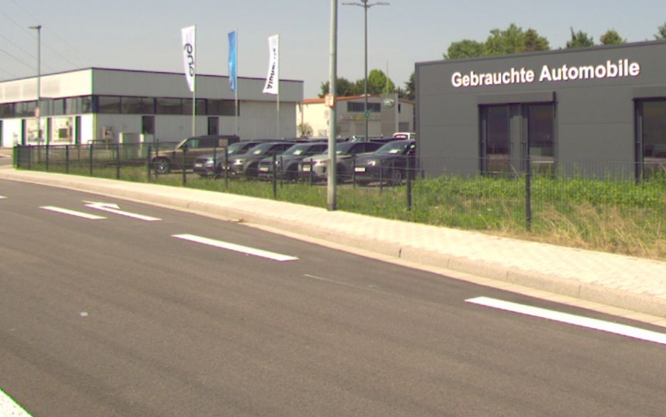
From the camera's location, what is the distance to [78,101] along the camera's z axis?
64514 millimetres

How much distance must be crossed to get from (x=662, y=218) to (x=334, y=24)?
8835 mm

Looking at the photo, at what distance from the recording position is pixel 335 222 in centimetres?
1360

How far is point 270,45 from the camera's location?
1892 inches

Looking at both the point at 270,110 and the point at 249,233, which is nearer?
the point at 249,233

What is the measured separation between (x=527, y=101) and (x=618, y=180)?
3710 millimetres

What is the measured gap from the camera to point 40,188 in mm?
26304

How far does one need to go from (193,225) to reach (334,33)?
453cm

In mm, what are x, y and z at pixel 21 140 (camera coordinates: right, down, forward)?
(-29615, -6584, 75895)

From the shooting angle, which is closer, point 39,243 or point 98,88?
point 39,243

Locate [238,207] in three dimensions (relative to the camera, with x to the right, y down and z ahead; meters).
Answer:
(-2.05, -0.06, 17.11)

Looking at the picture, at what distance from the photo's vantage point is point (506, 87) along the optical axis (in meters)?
21.7

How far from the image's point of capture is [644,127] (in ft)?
61.2

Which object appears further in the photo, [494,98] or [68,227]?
[494,98]

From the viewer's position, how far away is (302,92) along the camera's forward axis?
3027 inches

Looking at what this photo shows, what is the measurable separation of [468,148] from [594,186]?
493cm

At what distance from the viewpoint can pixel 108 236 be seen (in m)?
12.8

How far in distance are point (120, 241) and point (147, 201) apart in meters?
7.59

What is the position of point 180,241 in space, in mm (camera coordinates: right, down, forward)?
(-2354, 472, 12299)

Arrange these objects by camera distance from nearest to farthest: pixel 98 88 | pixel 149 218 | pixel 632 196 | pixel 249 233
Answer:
1. pixel 249 233
2. pixel 149 218
3. pixel 632 196
4. pixel 98 88

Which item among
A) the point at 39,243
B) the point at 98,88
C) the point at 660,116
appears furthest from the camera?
the point at 98,88

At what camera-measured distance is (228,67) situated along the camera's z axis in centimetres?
4643

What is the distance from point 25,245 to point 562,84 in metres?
14.3
